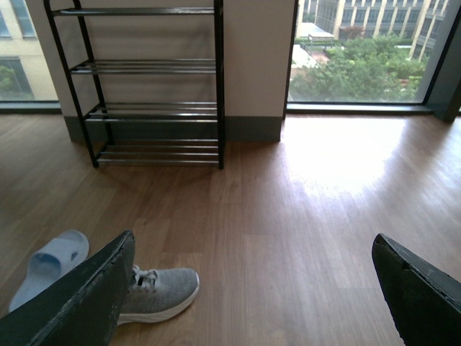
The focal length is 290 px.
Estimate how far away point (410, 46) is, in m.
1.43
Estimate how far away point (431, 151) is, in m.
1.16
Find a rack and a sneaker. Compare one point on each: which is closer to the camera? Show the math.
Rack: at (202, 151), depth ≈ 117.6 cm
Sneaker: at (159, 295), depth ≈ 57.0 cm
Compare the depths: 57.0 < 117.6
Answer: sneaker
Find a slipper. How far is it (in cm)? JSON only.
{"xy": [66, 251], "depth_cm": 69.1}
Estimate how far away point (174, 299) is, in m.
0.58
